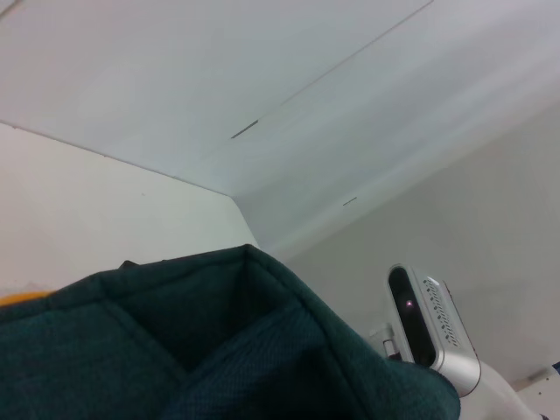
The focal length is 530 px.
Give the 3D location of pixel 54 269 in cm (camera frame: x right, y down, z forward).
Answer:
(-17.8, 4.6, 43.5)

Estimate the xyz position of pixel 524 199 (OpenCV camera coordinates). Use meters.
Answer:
(0.778, -0.040, 1.678)

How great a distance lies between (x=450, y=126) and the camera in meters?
1.241

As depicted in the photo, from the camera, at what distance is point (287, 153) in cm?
89.7

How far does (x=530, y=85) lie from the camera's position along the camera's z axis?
1256mm

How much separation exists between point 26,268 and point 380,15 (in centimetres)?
46.2

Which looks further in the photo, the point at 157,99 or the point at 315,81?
the point at 315,81

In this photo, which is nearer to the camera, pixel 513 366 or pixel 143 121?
pixel 143 121

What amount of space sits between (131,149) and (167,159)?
77 millimetres

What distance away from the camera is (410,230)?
1.734 meters

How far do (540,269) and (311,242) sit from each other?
28.10 inches

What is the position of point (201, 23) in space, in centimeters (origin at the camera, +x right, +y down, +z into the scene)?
(-6.6, -17.1, 48.2)

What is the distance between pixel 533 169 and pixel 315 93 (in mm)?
1202

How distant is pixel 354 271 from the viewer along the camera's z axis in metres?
1.757

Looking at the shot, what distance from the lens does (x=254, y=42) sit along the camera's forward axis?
0.549 meters

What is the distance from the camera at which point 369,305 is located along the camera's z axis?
174.6cm

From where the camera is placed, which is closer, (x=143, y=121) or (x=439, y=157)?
(x=143, y=121)

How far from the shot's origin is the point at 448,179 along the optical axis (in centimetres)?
171.5

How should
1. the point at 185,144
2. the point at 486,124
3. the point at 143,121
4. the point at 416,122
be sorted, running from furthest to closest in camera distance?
the point at 486,124 > the point at 416,122 > the point at 185,144 > the point at 143,121

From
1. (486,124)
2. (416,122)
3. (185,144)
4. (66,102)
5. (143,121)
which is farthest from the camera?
(486,124)

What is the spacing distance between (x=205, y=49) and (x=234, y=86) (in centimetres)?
9.3

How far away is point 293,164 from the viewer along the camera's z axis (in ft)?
3.147

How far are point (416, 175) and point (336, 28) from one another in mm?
1059
